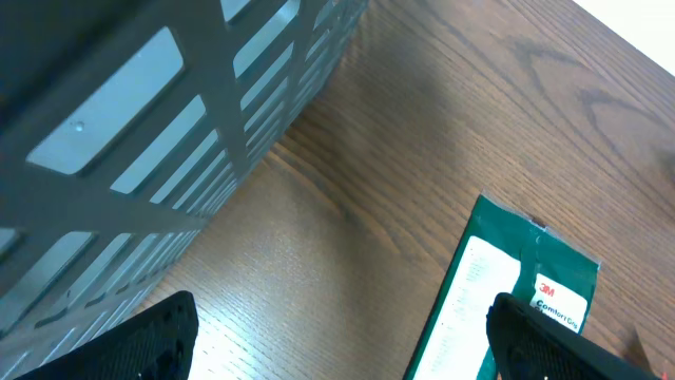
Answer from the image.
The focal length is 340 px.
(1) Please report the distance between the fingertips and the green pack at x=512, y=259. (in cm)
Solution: 26.2
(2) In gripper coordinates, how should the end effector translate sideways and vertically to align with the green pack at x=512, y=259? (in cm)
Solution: right by 15.4, down by 11.7
